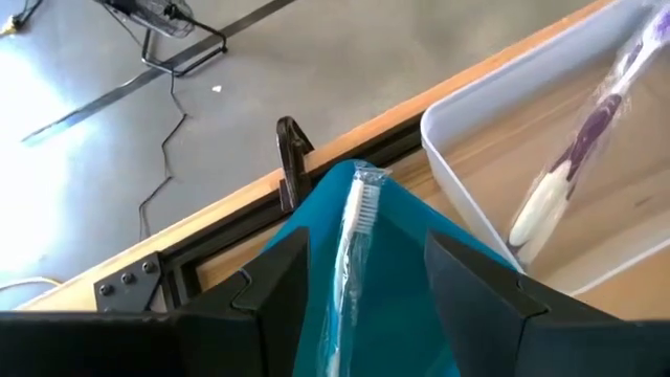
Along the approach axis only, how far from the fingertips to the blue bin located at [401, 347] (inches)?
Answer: Roughly 3.1 inches ahead of the tips.
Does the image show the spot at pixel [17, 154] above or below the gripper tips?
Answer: The spot at pixel [17, 154] appears above the gripper tips in the image.
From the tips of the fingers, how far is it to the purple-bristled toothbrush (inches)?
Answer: The gap is 6.0 inches.
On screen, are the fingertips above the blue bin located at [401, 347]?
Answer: Yes.
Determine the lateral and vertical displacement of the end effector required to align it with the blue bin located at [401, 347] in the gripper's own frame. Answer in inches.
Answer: The gripper should go 1.3 inches right and 4.6 inches down.
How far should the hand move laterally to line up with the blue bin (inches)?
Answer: Just about 1.3 inches right.
